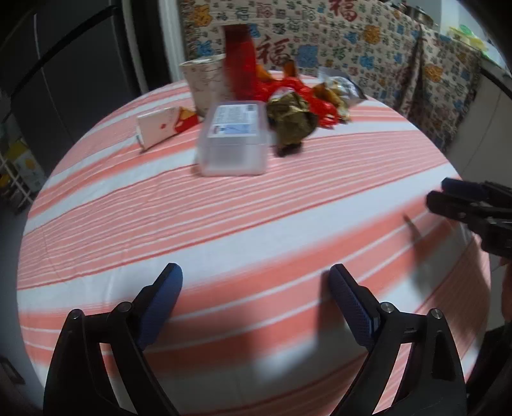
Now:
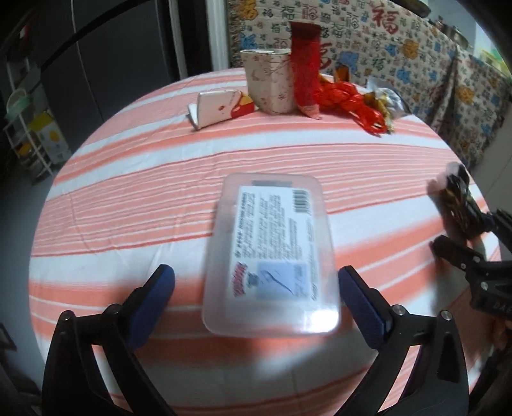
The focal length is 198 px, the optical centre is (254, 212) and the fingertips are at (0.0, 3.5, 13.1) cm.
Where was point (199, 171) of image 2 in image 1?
[144, 193]
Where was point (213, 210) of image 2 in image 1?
[155, 231]
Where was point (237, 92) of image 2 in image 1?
[175, 109]
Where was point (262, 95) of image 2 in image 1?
[205, 105]
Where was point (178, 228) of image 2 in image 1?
[126, 252]
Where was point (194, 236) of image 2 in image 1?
[140, 258]
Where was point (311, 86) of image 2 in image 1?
[251, 89]
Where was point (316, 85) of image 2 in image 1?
[257, 86]
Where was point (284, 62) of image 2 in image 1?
[220, 69]
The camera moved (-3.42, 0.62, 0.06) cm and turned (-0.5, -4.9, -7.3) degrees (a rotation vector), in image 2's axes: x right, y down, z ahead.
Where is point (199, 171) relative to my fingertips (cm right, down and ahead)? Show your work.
Same point in image 1: (144, 193)
Lens distortion: too large to triangulate
Estimated depth ≈ 16.2 cm
Right of the camera ≈ -4.7 cm
Down from the camera ≈ -3.6 cm
Offset = (right, down, depth) − fingertips = (-4.7, -3.6, 16.2) − (0.0, 3.5, 13.1) = (-4.7, -7.1, 3.1) cm
Would the fingertips close on that exact spot? no
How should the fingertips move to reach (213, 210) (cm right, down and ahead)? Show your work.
Same point in image 1: (155, 231)
Lens distortion: too large to triangulate
Estimated depth ≈ 13.9 cm
Right of the camera = (x − centre x) × depth ÷ focal length = (213 − 254) × 13.9 ÷ 198 = -2.9 cm
Down from the camera = (y − centre y) × depth ÷ focal length = (210 − 212) × 13.9 ÷ 198 = -0.1 cm
Offset = (right, down, depth) − fingertips = (-2.9, -0.1, 13.9) − (0.0, 3.5, 13.1) = (-2.9, -3.6, 0.8) cm
Would the fingertips close on that exact spot? no
